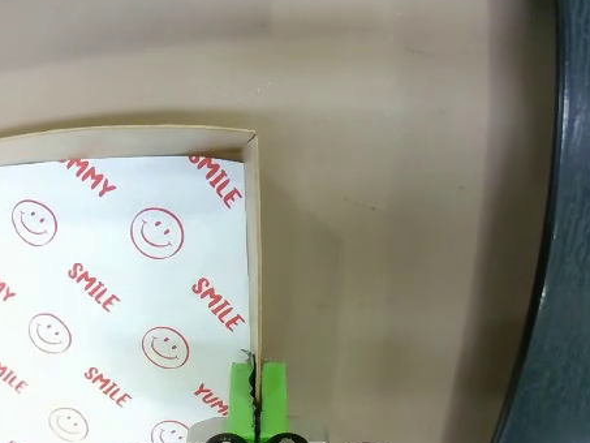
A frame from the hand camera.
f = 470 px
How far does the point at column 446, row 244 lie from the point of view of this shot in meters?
0.146
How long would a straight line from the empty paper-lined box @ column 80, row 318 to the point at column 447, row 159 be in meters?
0.128
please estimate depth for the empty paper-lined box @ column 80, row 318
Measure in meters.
0.144
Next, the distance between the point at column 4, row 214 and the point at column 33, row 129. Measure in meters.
0.029
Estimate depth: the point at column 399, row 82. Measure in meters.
0.132
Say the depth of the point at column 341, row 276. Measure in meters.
0.150
